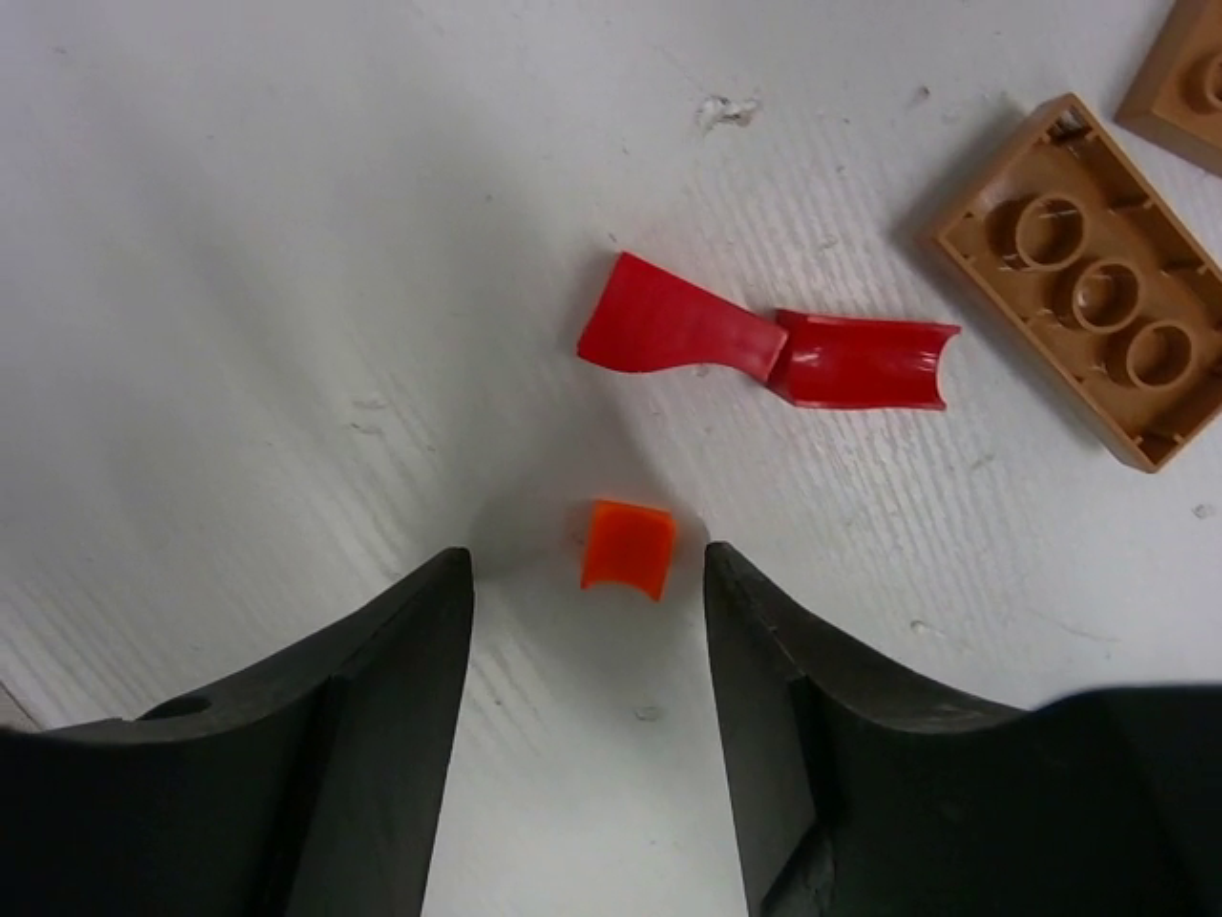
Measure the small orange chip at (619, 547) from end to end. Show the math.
Physical size ≈ 1.7 cm
Edge pixels: (585, 541), (670, 557)
Size in pixels = sqrt((670 - 585)^2 + (557 - 541)^2) = 86 px
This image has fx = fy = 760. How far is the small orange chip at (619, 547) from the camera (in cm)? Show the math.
Depth = focal length * physical size / size in pixels = 760 * 1.7 / 86 = 15.0 cm
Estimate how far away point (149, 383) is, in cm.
14.0
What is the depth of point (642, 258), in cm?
13.8
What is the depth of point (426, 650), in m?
0.109
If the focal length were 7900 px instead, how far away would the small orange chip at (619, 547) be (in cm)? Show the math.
Depth = focal length * physical size / size in pixels = 7900 * 1.7 / 86 = 156.2 cm
